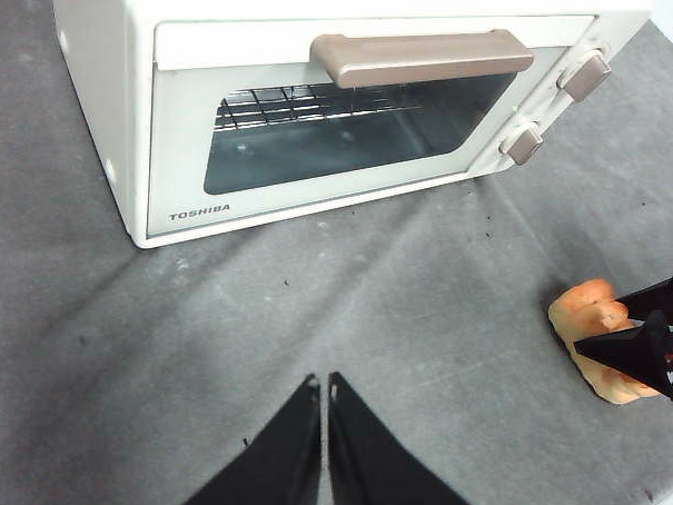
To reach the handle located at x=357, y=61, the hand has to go right.
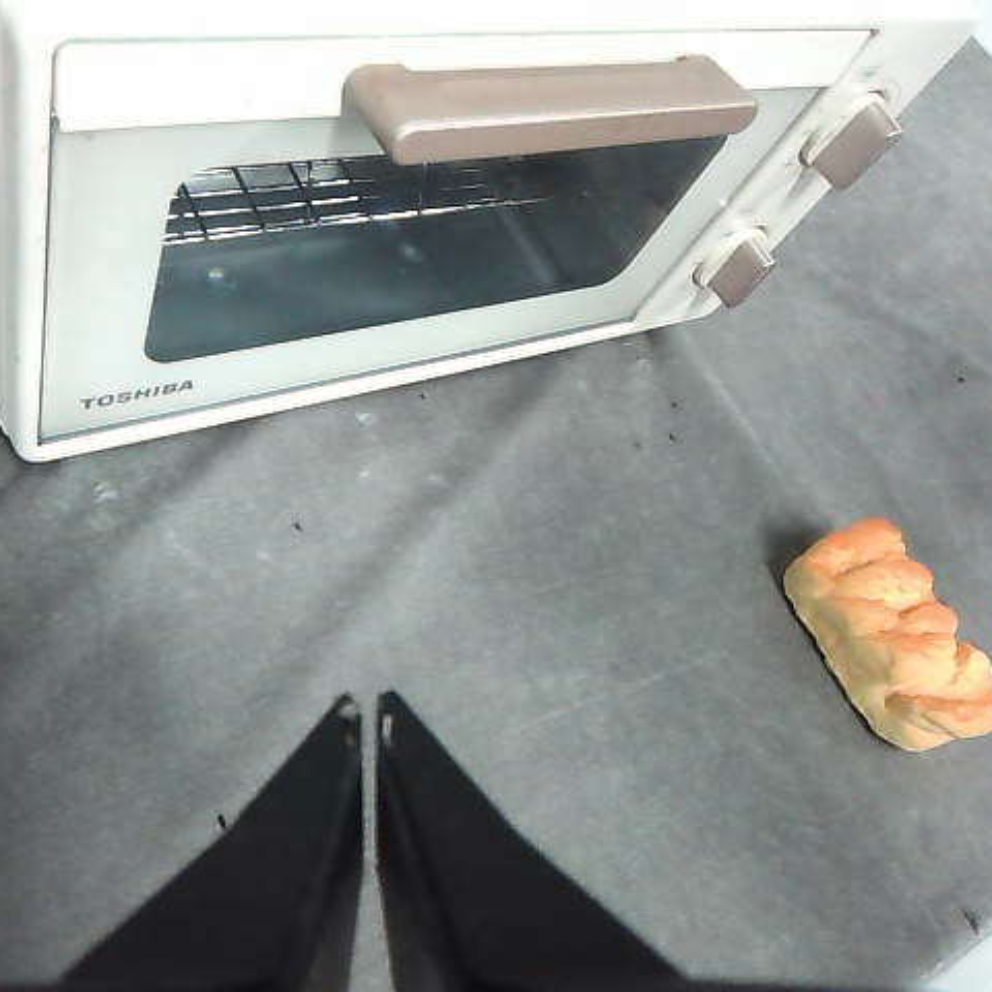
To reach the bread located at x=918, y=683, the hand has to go right.
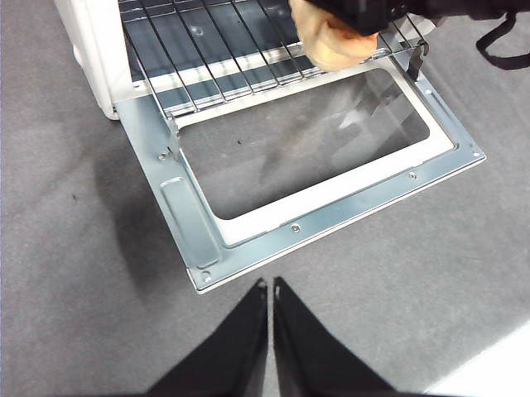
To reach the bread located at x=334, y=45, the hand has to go right.
